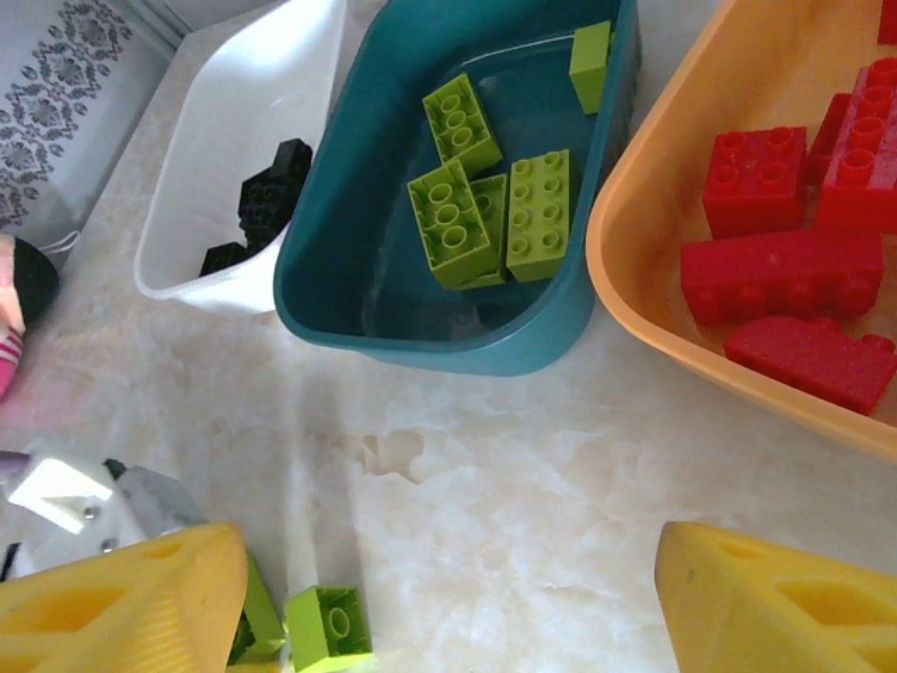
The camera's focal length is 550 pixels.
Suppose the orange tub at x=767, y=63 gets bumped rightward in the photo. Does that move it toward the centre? no
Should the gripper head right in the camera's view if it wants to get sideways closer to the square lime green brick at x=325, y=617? no
